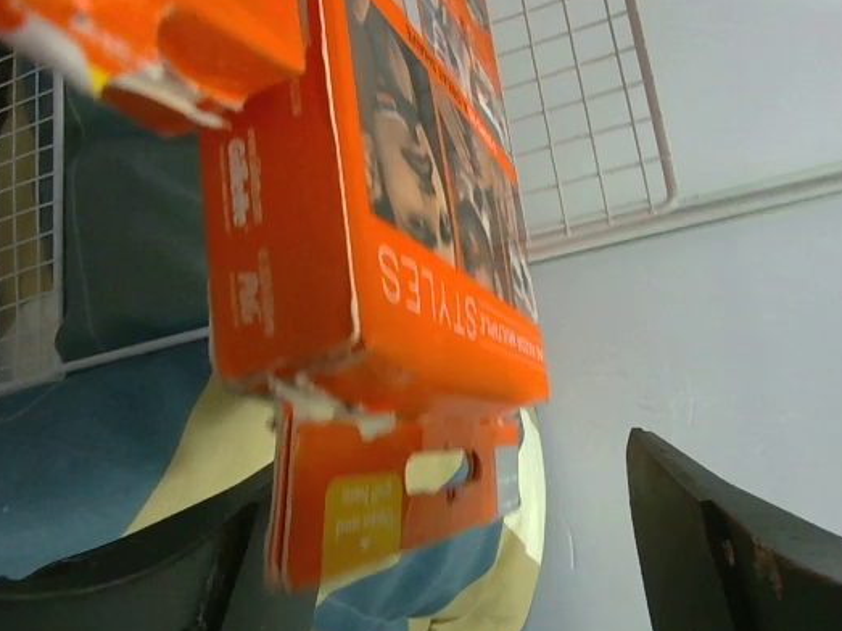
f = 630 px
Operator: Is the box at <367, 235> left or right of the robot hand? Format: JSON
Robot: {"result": "left"}
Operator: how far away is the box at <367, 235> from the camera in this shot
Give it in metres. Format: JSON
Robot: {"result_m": 0.083}
